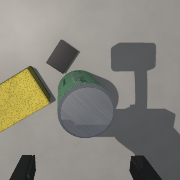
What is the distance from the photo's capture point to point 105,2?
30.7cm

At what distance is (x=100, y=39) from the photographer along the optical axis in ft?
1.053

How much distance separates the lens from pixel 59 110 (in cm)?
22.8

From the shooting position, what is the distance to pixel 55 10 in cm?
29.6

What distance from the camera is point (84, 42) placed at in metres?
0.318

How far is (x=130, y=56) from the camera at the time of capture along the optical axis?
0.337 meters

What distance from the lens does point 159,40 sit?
33.9 cm

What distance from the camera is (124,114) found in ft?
1.200

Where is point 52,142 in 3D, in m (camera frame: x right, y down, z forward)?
(-0.074, 0.104, 0.357)

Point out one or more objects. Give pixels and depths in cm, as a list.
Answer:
- sponge [13,99]: 28.3 cm
- can [84,105]: 23.0 cm
- block [62,57]: 30.1 cm
